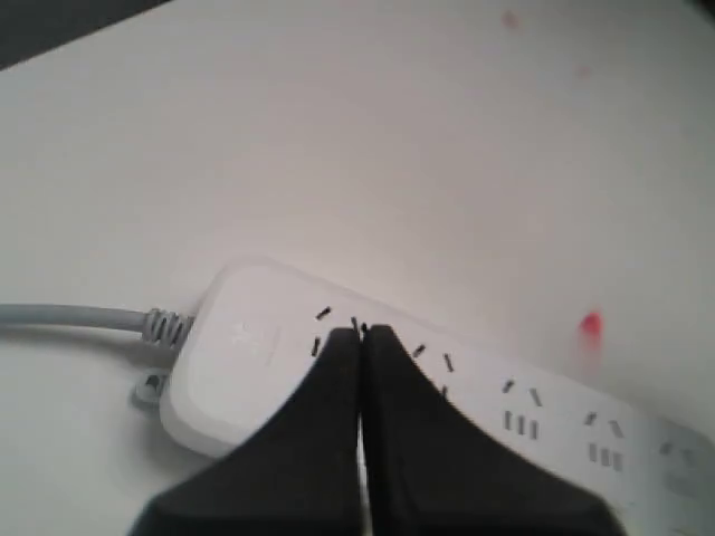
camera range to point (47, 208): 9 inches.
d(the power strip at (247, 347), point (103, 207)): 4 inches.
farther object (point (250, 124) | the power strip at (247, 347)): Point (250, 124).
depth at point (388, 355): 4 inches.
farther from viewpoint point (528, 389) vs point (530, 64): Point (530, 64).
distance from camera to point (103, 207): 10 inches.
